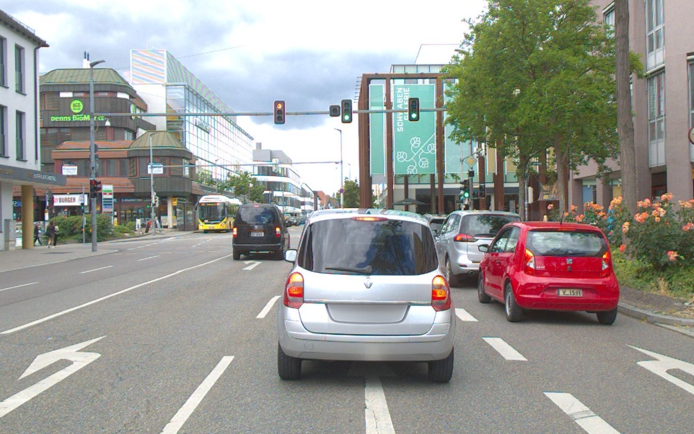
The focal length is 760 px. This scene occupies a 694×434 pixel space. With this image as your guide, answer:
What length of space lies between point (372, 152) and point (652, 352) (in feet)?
185

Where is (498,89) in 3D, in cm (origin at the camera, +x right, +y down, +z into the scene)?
(467, -376, 2323)

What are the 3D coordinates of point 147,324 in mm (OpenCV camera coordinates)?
(-2744, 1413, 10512)

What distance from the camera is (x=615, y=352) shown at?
8755mm

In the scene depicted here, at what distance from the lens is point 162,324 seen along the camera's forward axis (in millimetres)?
10546

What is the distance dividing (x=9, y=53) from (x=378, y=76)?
33.6 metres

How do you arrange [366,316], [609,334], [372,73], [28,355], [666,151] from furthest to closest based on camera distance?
[372,73] > [666,151] > [609,334] > [28,355] > [366,316]

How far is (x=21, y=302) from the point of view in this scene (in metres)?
13.8

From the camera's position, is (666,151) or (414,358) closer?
(414,358)

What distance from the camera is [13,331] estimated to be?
9.88 m

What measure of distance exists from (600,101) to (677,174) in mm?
8801

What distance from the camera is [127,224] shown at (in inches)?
2665

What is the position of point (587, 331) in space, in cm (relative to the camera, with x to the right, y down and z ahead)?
(332, 150, 1039)

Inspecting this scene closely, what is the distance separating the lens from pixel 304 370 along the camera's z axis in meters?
6.98

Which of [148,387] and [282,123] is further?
[282,123]

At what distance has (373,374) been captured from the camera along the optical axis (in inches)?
277

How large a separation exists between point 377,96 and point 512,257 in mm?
54410

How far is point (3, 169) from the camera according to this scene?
3443 cm

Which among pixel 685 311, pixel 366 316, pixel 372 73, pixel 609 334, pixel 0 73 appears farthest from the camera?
pixel 372 73

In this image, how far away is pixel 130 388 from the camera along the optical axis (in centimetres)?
674

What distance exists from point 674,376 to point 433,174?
6390cm

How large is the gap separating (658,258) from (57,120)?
73281 millimetres

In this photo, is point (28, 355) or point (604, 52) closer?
point (28, 355)
